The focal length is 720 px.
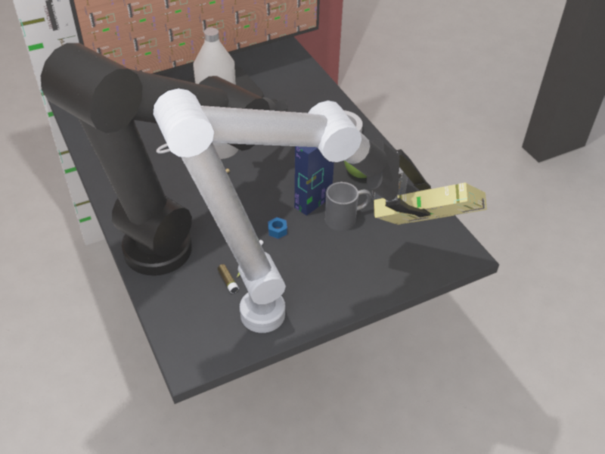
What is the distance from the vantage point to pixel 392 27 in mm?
3263

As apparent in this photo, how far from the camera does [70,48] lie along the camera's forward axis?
111.1 cm

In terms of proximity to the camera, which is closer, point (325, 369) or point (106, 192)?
point (106, 192)

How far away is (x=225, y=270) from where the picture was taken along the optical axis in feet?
4.685

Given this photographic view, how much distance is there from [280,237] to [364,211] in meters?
0.201

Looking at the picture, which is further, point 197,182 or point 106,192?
point 106,192

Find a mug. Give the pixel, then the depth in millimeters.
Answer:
[343,211], 1493 millimeters

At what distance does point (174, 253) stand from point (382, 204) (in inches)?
16.78

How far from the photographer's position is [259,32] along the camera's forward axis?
5.942 feet

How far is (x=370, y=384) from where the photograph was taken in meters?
1.964

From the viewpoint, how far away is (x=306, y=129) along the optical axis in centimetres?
105.5

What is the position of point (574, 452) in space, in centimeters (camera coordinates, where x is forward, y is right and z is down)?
(183.5, 69.7, 57.7)

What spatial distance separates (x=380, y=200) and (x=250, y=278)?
0.299 meters

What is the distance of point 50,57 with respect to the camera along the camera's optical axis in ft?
3.625

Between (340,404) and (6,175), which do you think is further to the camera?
(6,175)

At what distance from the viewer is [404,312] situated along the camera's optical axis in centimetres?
213.8

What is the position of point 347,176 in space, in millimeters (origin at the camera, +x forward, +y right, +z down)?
(1656, 104, -116)

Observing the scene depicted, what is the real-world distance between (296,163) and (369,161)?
1.162 ft

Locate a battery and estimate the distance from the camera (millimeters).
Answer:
[228,278], 1413 millimeters
